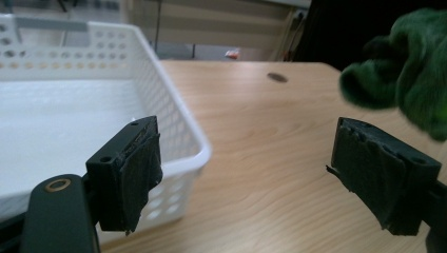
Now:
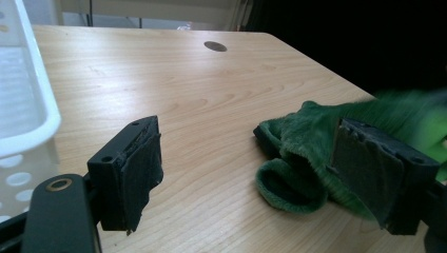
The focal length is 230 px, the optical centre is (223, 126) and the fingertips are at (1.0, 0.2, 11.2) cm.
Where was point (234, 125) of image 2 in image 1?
[304, 153]
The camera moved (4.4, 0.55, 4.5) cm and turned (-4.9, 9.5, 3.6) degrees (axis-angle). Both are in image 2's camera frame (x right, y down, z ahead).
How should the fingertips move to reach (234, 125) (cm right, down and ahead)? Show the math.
In image 1: (304, 153)
Lens distortion: small
Corrected for the turn = (304, 153) rotated by (4.9, -9.5, -3.6) degrees = (264, 129)
Parallax in x = 264 - 234 = 30 px
Pixels from centre = 264 - 223 = 41 px
Depth = (focal length × move right - pixels from centre × move ahead) / parallax = (230 × 4.4 - 41 × 4.5) / 30 = (1012 - 184.5) / 30 = 827.5 / 30 = 27.6 cm
Right of the camera = (x - centre x) × depth / focal length = (234 - 223) × 27.6 / 230 = 1.3 cm
Down from the camera = (y - centre y) × depth / focal length = (125 - 126) × 27.6 / 230 = -0.1 cm
Offset = (right, down, depth) - fingertips = (1.3, -0.1, 27.6) - (1.0, 0.2, 11.2) = (0.3, -0.3, 16.4) cm
If I closed now, would that point be between the fingertips? no
